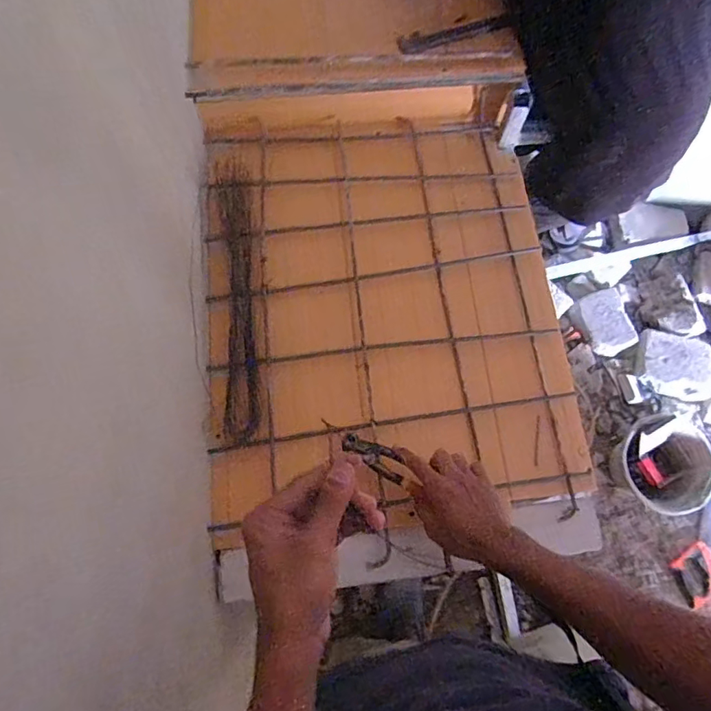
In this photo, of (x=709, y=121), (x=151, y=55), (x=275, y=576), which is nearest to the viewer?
(x=275, y=576)

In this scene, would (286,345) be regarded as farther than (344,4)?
No

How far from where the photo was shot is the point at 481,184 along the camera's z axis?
90.2cm

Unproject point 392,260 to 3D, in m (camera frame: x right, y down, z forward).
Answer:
(0.061, -0.153, 0.852)

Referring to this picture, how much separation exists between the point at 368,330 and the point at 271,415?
0.626 feet

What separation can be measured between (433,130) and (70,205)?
27.24 inches

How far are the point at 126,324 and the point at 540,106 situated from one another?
803 millimetres

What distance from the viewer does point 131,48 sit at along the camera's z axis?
603 millimetres

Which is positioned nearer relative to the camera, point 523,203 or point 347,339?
point 347,339

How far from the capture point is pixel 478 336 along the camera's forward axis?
80.2 cm

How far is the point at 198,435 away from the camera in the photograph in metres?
0.697

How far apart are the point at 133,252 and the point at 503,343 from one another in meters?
0.525

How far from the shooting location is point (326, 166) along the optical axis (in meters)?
0.894

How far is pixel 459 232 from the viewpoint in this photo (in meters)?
0.879

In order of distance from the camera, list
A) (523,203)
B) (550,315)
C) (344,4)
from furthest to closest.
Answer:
(344,4) → (523,203) → (550,315)

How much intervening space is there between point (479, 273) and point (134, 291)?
526 millimetres

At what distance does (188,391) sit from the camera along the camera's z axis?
68.4cm

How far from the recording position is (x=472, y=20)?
92.8 centimetres

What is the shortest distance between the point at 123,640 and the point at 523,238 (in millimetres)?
763

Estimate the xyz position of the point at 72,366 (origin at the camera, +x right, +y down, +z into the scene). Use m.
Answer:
(-0.216, 0.009, 0.410)

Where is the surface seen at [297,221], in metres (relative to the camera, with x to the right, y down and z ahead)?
(-0.093, -0.216, 0.858)

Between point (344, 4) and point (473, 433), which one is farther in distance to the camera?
point (344, 4)

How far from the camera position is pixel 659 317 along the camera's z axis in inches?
65.10
